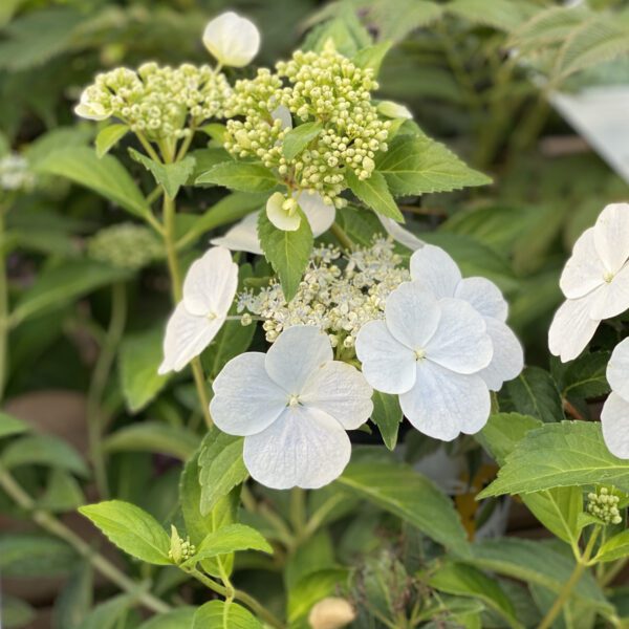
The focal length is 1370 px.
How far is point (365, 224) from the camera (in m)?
0.40
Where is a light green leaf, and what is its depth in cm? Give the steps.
Position in the image: (406, 497)
Opposite edges: (352, 460), (469, 549)
Apparent span = sqrt((469 - 352)^2 + (549 - 460)^2) = 147 px
True span ≈ 4.4 cm
Depth = focal length * true span / apparent span = 1370 * 4.4 / 147 = 41.0 cm
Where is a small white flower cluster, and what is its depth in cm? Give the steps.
Position in the image: (332, 293)
Opposite edges: (240, 309), (406, 269)
Apparent span = sqrt((406 - 240)^2 + (309 - 269)^2) = 171 px
True span ≈ 4.4 cm
Depth = focal length * true span / apparent span = 1370 * 4.4 / 171 = 35.3 cm
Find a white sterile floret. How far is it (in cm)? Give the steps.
Position in the image: (291, 410)
Opposite edges: (275, 343), (315, 487)
Apparent span = sqrt((315 - 275)^2 + (487 - 343)^2) = 149 px
True span ≈ 3.7 cm
Depth = focal length * true span / apparent span = 1370 * 3.7 / 149 = 34.0 cm
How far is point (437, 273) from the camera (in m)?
0.36
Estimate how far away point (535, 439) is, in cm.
34.0
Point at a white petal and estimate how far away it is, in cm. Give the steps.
Position in the image: (298, 450)
Opposite edges: (244, 462), (348, 439)
Apparent span = sqrt((348 - 244)^2 + (462 - 439)^2) = 107 px
True span ≈ 2.6 cm
Depth = focal length * true span / apparent span = 1370 * 2.6 / 107 = 33.3 cm
